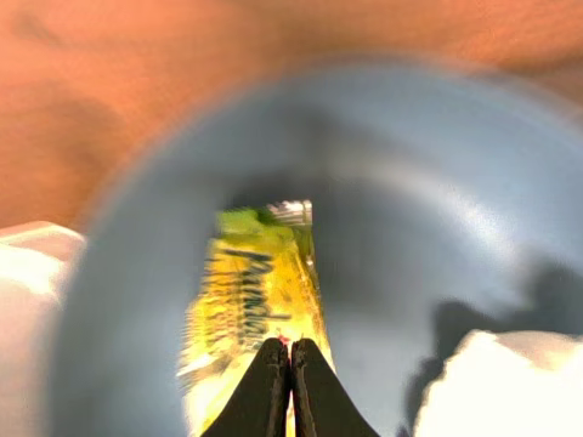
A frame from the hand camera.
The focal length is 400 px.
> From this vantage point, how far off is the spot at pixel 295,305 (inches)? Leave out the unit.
5.8
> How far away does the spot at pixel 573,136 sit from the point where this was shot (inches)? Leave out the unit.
5.0
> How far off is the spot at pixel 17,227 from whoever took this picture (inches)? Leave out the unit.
7.6
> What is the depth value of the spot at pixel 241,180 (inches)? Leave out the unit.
6.4
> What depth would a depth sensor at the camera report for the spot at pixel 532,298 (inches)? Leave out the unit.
6.3
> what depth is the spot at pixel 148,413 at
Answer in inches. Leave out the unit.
5.9
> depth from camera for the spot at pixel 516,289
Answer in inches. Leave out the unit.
6.3
